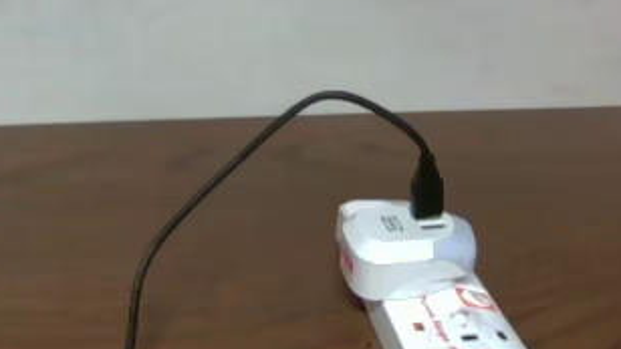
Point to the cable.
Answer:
(130, 319)

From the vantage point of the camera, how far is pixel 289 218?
47.4 cm

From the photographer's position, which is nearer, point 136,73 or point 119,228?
point 119,228

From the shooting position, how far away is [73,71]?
0.576 meters

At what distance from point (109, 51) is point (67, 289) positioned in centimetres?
26.4

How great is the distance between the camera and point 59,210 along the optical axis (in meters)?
0.463

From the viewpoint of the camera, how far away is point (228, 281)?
40.3 centimetres

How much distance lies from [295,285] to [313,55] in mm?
277

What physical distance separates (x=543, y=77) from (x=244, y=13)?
0.302 metres

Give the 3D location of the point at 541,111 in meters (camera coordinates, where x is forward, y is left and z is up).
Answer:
(0.684, -0.228, 0.061)

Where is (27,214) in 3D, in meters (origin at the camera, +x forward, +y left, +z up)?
(0.455, 0.206, -0.029)

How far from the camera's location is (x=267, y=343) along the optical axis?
35.5 cm

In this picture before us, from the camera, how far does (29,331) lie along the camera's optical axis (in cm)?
34.8

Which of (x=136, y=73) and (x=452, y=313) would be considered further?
(x=136, y=73)

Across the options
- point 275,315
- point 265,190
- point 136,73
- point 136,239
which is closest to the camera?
point 275,315

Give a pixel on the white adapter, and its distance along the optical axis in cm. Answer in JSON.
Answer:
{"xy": [396, 243], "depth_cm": 34.8}

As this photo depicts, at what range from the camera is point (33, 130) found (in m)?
0.584

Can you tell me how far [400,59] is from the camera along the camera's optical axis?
2.079 feet

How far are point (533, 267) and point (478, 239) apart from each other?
0.136 ft
